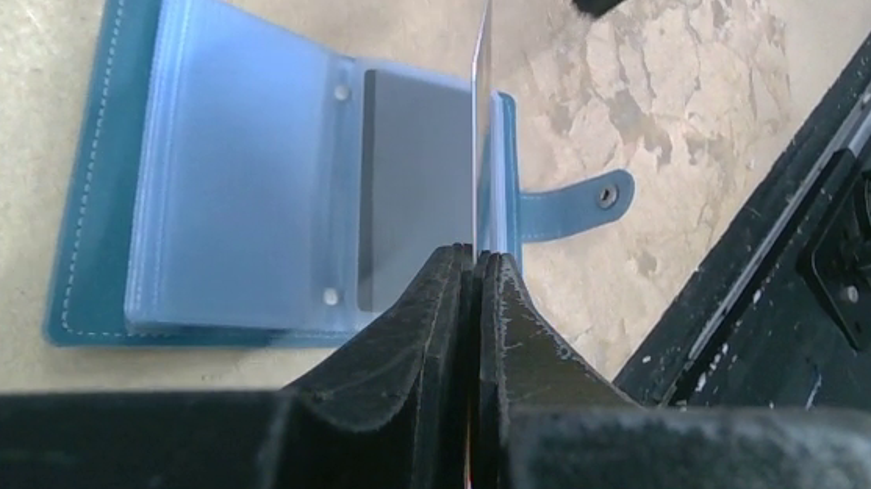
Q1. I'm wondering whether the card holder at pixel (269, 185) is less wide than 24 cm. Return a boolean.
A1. True

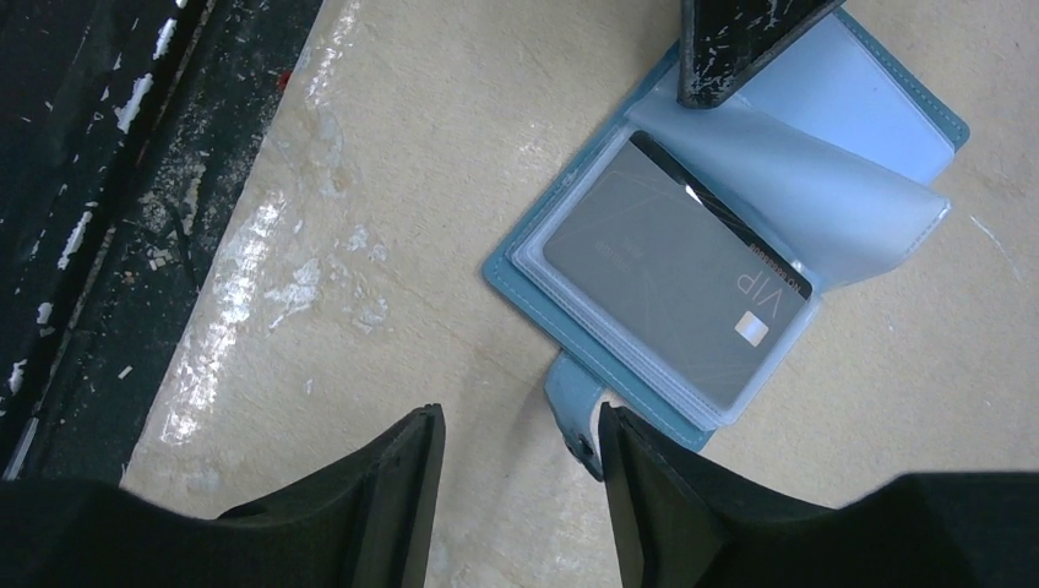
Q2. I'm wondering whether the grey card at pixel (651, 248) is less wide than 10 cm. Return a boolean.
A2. True

